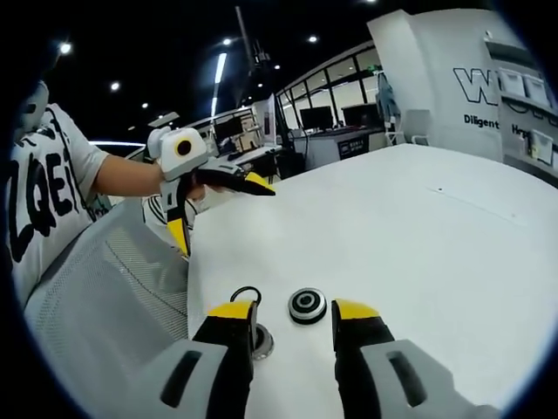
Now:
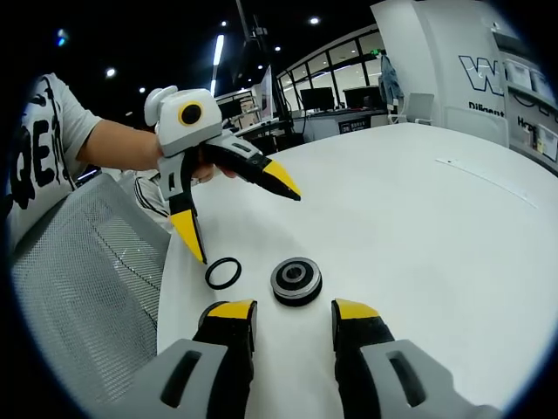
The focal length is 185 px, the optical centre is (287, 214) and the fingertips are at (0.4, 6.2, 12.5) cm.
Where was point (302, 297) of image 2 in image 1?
[312, 318]
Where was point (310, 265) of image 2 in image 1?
[318, 294]
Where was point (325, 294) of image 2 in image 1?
[329, 310]
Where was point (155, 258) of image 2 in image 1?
[177, 285]
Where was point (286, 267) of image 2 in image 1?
[299, 295]
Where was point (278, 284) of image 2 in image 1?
[293, 307]
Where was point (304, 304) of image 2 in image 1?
[313, 322]
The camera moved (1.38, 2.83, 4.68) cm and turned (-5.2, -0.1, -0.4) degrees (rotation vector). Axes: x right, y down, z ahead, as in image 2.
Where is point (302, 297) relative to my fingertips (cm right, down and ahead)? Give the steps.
Same point in image 1: (312, 318)
Lens distortion: too large to triangulate
Estimated depth ≈ 13.4 cm
Right of the camera ≈ 1.1 cm
Down from the camera ≈ 6.5 cm
Offset = (right, down, depth) - fingertips = (1.1, 6.5, 13.4) - (0.4, 6.2, 12.5) = (0.7, 0.3, 0.9) cm
Between the fingers? maybe
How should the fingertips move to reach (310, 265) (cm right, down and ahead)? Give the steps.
Same point in image 1: (318, 294)
Lens distortion: too large to triangulate
Estimated depth ≈ 15.2 cm
Right of the camera ≈ 2.0 cm
Down from the camera ≈ 4.4 cm
Offset = (right, down, depth) - fingertips = (2.0, 4.4, 15.2) - (0.4, 6.2, 12.5) = (1.6, -1.8, 2.7) cm
Between the fingers? no
